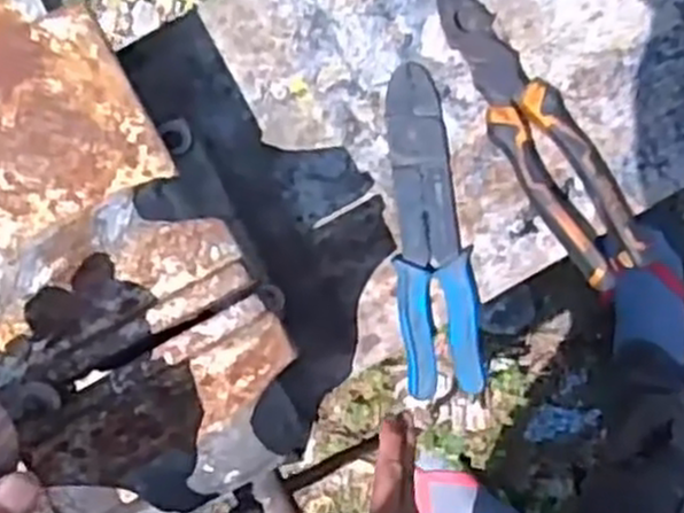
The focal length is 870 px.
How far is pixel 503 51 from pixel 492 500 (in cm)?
73.8

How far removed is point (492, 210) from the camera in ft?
2.03

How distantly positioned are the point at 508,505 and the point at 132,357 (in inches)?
34.07

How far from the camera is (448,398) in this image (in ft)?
3.92

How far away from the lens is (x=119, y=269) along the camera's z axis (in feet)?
1.49

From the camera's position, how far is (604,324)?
1.15 metres

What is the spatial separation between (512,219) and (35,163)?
1.034ft

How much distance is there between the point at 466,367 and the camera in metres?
0.60

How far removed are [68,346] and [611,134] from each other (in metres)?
0.39

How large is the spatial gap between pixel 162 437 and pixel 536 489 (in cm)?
84.6

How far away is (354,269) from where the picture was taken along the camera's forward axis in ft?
2.05

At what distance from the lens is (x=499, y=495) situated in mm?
1185

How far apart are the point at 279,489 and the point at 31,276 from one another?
206mm

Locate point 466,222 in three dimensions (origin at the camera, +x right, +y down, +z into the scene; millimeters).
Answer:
(90, -23, 620)

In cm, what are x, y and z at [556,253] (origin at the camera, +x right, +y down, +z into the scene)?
(15.5, -0.1, 61.6)

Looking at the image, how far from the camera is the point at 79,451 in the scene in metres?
0.45

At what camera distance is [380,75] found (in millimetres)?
625

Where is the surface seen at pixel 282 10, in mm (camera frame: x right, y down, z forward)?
(-40, -172, 631)
